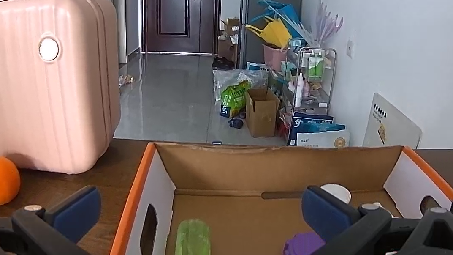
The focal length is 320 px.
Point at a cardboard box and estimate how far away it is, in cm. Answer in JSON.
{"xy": [266, 108], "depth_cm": 215.0}
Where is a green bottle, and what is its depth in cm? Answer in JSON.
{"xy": [193, 244], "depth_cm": 26.8}
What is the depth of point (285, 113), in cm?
207.9
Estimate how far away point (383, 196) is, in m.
0.363
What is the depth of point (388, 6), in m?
1.194
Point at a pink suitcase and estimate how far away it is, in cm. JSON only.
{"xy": [38, 57], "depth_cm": 32.3}
